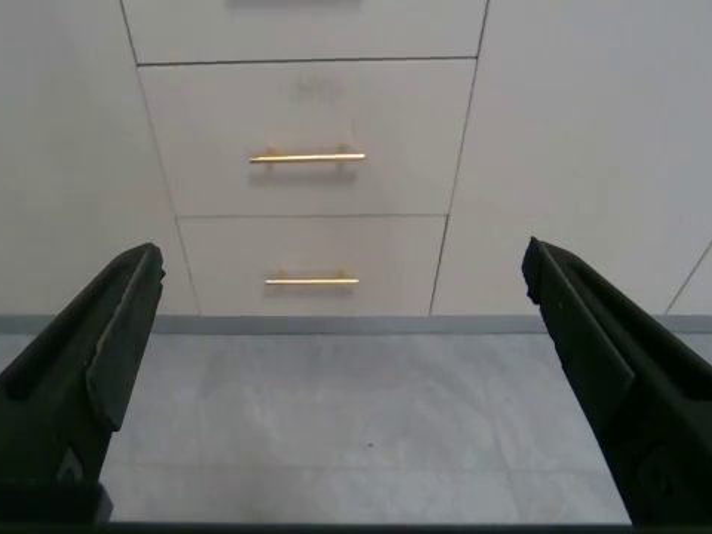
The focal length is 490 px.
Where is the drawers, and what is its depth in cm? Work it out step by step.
Pixel: (307, 134)
Edges: (159, 138), (459, 138)
Size in the image = 459 − 159 = 300 px
Actual size ≈ 40.8 cm
Distance = focal length × actual size ÷ size in the image = 490 × 40.8 ÷ 300 = 66.6 cm
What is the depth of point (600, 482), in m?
0.720
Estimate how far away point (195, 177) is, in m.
0.700
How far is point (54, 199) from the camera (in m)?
0.727
